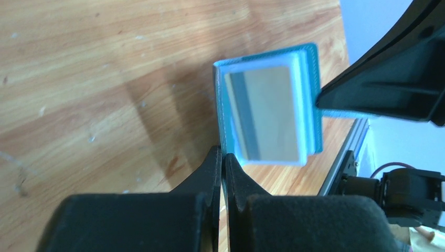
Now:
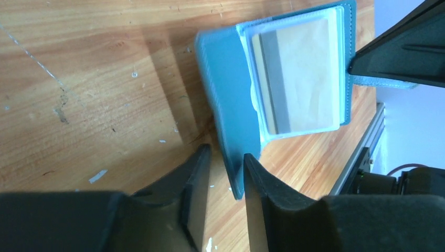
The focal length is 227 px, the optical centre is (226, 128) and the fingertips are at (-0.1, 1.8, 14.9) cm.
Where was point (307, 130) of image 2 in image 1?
[276, 161]
